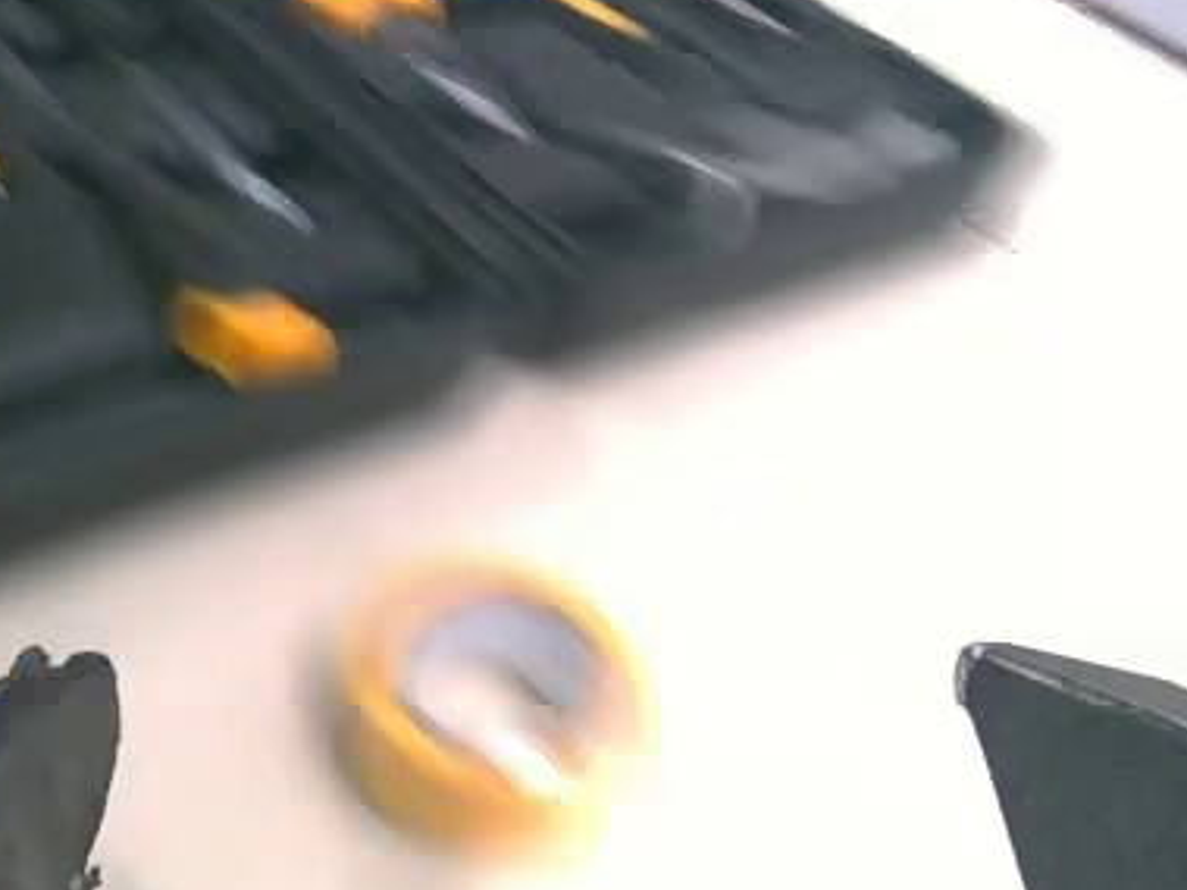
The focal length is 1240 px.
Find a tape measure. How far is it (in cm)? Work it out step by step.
Position in the image: (493, 687)
Edges: (349, 706), (646, 706)
Span in the image = 646 - 349 = 297 px
Real span ≈ 4.9 cm
Depth = focal length * real span / span in the image = 1240 * 4.9 / 297 = 20.5 cm
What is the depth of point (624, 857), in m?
0.19
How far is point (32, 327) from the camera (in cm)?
22.5
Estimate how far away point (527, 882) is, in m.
0.18
